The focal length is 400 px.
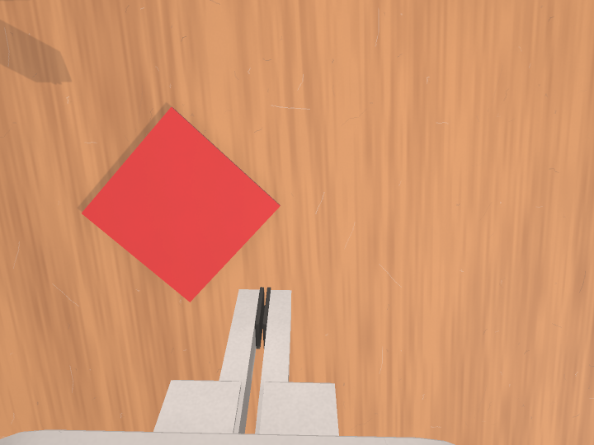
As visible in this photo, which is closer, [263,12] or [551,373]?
[263,12]

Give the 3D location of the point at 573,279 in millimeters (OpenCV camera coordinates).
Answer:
(151, 31, 218)

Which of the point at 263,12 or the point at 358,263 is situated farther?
the point at 358,263

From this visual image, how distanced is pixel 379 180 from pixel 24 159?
0.583ft

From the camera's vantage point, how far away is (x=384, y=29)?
0.623 feet

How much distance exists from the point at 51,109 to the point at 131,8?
6.2cm

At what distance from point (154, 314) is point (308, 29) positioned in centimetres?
16.6

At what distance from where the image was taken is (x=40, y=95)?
0.633 ft

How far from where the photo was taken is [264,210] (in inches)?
8.05

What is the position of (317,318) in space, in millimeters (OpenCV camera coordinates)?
(11, 53, 220)

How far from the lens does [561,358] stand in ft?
0.749

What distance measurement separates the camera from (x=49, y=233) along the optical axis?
20.7 centimetres

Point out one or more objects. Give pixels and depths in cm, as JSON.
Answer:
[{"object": "tile", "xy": [181, 206], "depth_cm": 20.3}]

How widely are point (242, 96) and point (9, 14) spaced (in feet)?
0.368

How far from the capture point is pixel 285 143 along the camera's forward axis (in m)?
0.200

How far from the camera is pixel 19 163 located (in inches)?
7.85

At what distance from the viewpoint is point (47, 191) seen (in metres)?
0.203
